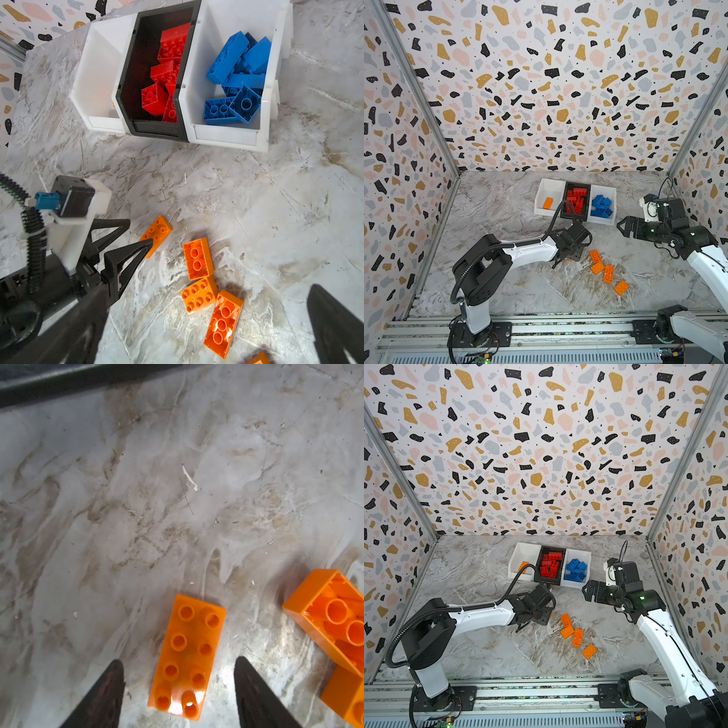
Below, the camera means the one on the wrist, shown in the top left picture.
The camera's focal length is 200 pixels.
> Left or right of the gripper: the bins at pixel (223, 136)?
My answer: right.
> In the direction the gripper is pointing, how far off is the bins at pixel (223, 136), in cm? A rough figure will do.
21 cm along the approach axis.
